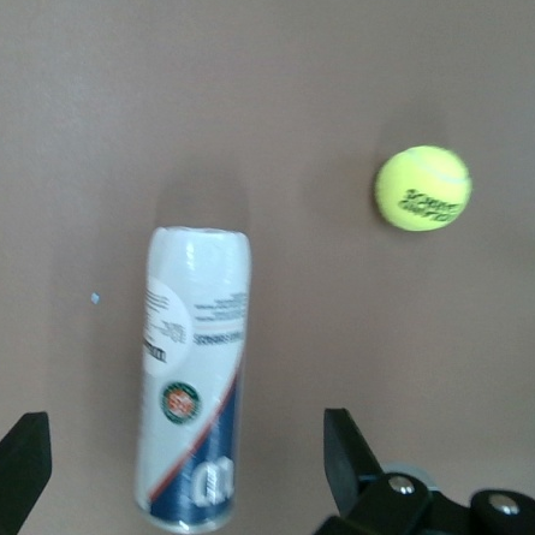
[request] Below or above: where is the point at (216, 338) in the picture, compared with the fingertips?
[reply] above
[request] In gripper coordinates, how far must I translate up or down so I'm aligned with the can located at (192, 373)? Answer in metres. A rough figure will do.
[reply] 0.04 m down
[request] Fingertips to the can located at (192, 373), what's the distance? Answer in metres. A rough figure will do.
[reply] 0.16 m
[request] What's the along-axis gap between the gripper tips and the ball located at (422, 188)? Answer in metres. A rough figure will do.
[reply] 0.19 m
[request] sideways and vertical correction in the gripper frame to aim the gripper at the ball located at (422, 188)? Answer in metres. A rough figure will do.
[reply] 0.17 m to the right, 0.08 m up
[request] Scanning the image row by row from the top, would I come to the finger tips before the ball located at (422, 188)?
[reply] no
